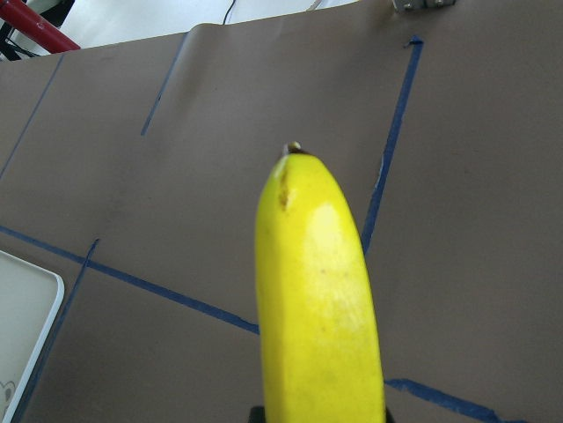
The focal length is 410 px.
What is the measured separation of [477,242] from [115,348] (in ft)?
1.366

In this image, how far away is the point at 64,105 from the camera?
0.800 metres

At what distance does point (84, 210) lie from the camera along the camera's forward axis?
24.79 inches

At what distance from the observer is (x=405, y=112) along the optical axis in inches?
16.03

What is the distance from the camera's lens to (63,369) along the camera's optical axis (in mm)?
521

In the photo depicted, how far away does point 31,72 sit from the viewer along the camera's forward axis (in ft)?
3.131

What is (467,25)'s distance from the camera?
1.336 feet

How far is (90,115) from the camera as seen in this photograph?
2.407 feet

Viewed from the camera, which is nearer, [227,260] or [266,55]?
[227,260]

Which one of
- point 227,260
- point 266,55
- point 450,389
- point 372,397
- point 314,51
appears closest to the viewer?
point 372,397

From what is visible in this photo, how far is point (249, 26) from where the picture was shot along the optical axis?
59.1 cm

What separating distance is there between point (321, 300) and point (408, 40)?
0.409 metres

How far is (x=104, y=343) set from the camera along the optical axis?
1.646 ft

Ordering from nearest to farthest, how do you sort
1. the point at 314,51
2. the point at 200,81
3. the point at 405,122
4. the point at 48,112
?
the point at 405,122, the point at 314,51, the point at 200,81, the point at 48,112

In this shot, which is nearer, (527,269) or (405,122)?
(527,269)

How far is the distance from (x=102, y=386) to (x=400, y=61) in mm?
499

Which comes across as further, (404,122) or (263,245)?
(404,122)

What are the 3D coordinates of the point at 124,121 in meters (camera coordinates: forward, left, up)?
(0.668, 0.260, 0.146)

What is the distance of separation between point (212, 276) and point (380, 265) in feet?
0.627

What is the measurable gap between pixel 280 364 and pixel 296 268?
0.025 metres

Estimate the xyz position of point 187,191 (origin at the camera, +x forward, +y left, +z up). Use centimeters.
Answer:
(52.7, 12.3, 2.4)

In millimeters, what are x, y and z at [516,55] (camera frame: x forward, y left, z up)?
(370, -214, 141)

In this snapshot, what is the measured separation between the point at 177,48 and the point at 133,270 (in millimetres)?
375
